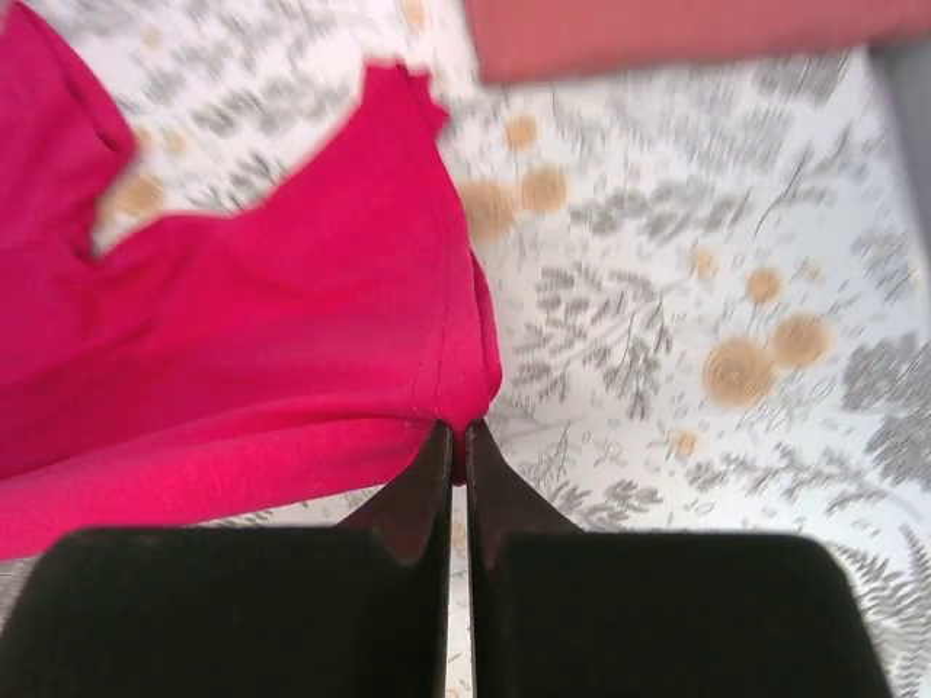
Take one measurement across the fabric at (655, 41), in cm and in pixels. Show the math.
Actual span ~ 23.4 cm
Endpoints: (474, 41), (872, 41)
Apparent span = 872 - 474 = 398 px
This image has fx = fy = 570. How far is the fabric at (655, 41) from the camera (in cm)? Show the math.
Depth = focal length * actual span / apparent span = 570 * 23.4 / 398 = 33.5 cm
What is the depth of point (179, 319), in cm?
35.0
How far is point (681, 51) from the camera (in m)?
0.33
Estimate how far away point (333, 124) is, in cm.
36.4
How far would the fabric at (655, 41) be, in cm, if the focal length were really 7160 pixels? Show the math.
Depth = focal length * actual span / apparent span = 7160 * 23.4 / 398 = 421.0 cm
